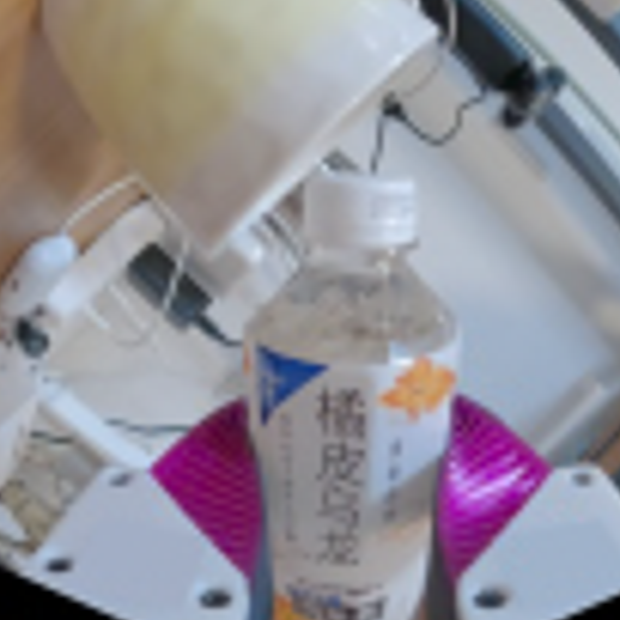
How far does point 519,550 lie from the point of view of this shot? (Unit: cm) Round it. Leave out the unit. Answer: 8
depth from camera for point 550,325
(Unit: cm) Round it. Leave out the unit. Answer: 52
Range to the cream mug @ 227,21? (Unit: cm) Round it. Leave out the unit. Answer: 9
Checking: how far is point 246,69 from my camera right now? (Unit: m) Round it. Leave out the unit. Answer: 0.09
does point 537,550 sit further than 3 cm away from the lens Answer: Yes.
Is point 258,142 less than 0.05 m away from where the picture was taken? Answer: No.
